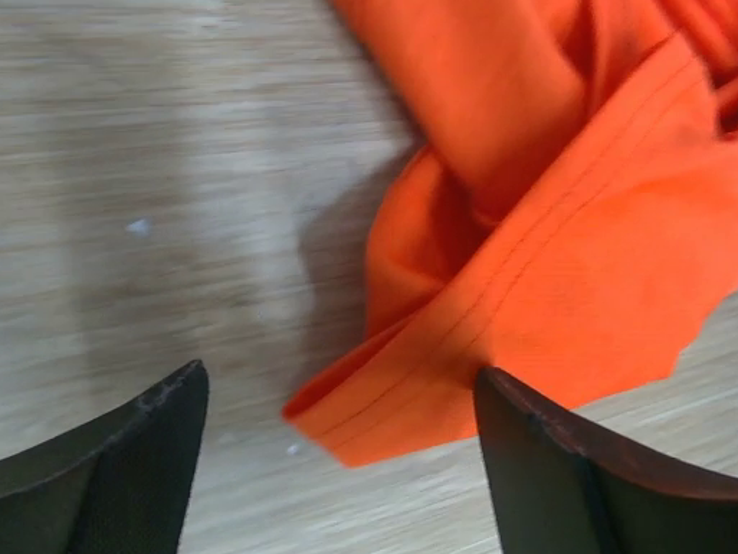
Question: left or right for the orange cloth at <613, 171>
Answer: The orange cloth at <613, 171>? right.

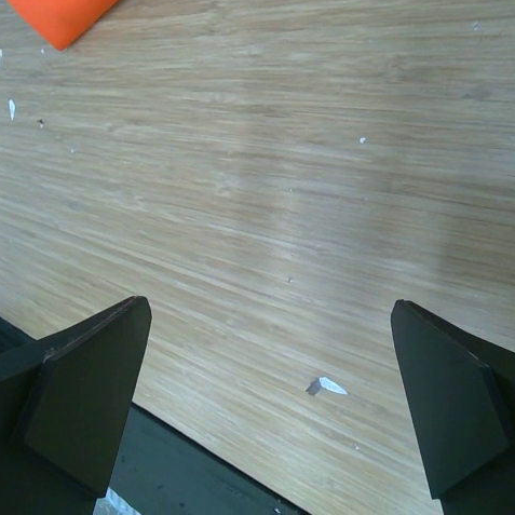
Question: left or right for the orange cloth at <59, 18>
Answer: The orange cloth at <59, 18>? left.

